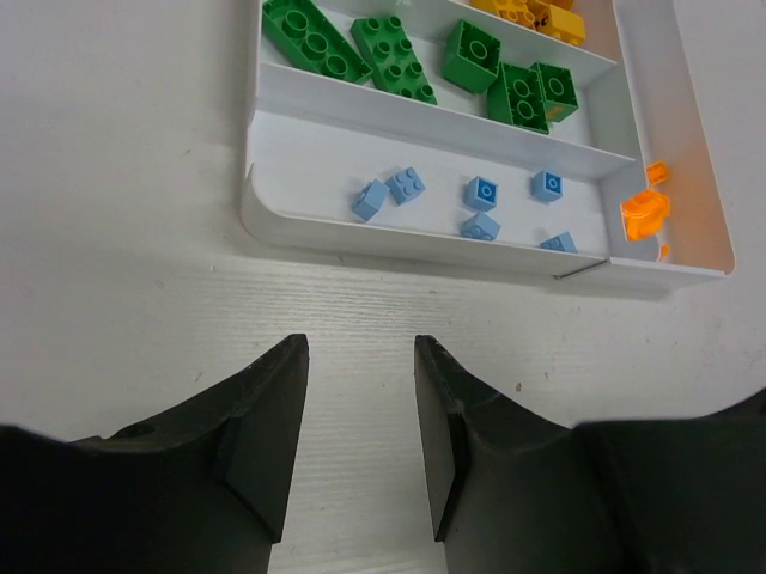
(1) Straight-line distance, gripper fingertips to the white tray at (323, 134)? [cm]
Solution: 15.4 centimetres.
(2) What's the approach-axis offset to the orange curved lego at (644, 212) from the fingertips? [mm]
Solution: 182 millimetres.
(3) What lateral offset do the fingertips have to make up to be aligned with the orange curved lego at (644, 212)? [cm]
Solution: 19.9 centimetres right.
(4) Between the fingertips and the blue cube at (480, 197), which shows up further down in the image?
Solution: The fingertips.
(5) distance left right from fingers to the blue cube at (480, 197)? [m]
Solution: 0.064 metres right.
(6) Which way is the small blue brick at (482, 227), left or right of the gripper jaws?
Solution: Right.
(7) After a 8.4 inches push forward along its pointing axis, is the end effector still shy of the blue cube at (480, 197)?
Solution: No.
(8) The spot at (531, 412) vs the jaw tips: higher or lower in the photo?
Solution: Lower.
